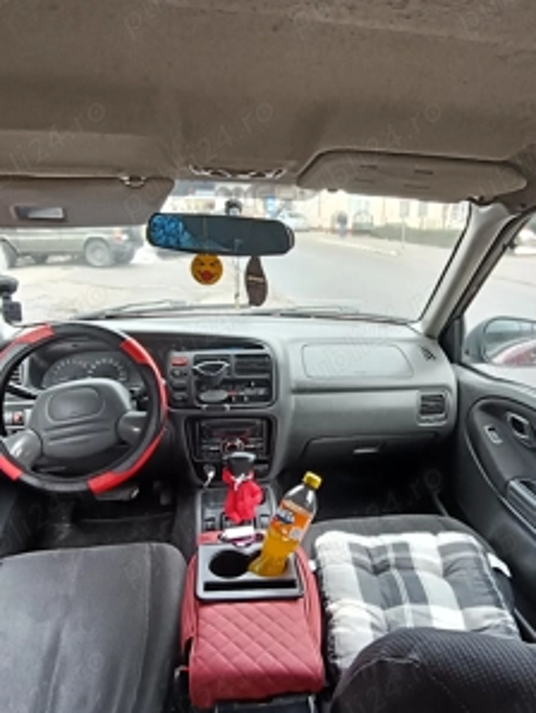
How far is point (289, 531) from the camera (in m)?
0.85
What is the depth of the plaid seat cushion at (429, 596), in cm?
102.3
